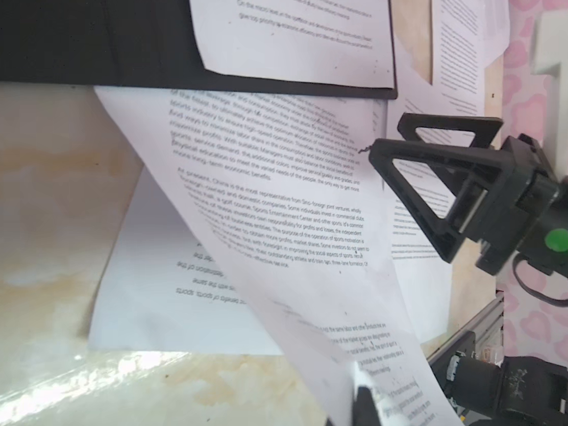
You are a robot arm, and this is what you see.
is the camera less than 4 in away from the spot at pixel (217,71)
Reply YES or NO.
NO
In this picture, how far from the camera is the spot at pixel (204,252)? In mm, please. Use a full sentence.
The estimated depth of the spot at pixel (204,252) from the camera is 207 mm.
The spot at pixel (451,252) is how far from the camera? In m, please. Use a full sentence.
The spot at pixel (451,252) lies at roughly 0.186 m from the camera.
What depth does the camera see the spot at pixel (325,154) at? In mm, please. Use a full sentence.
From the viewpoint of this photo, the spot at pixel (325,154) is 271 mm away.
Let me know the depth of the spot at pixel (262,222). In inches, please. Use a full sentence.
Seen from the camera, the spot at pixel (262,222) lies at a depth of 9.2 in.
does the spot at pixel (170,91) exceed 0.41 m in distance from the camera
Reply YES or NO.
NO
